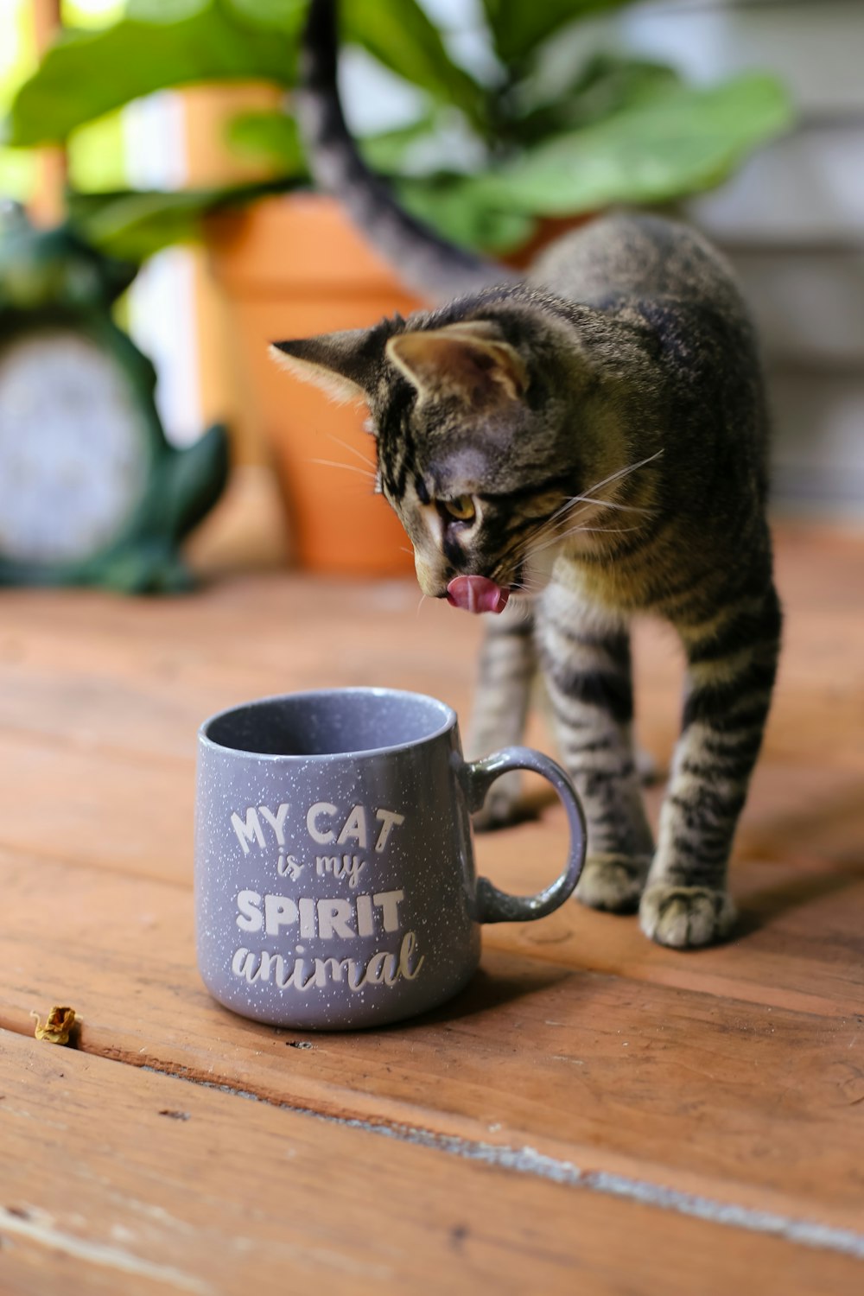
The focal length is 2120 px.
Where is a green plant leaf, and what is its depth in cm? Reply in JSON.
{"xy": [643, 150], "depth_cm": 124.2}
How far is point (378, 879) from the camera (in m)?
0.65
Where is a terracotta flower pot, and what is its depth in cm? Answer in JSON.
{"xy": [292, 414], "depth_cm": 133.2}
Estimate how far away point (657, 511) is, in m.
0.73
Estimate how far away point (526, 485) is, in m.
0.69
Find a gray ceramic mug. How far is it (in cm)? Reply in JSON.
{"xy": [347, 855], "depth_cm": 64.9}
